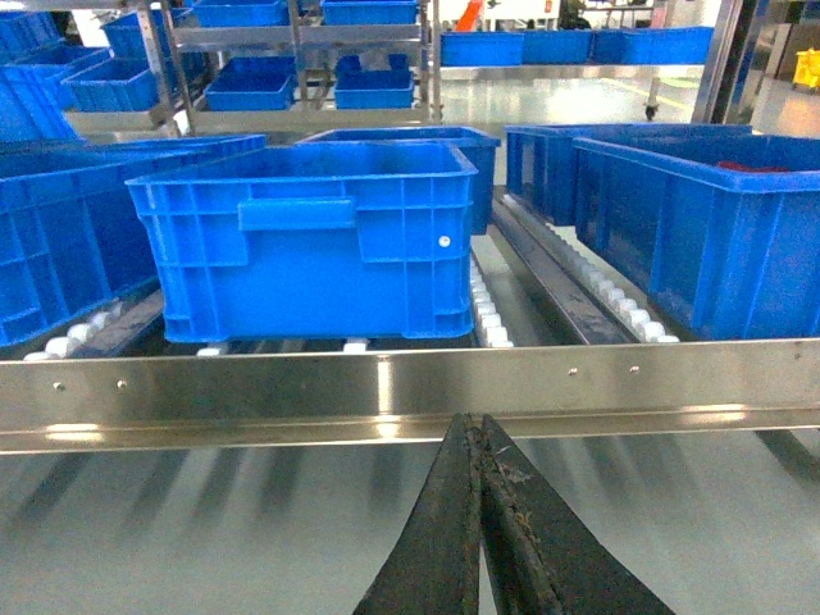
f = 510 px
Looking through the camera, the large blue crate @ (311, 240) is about 46.7 centimetres away.
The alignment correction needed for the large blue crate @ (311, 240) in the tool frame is 11.3 centimetres to the left and 10.2 centimetres down.
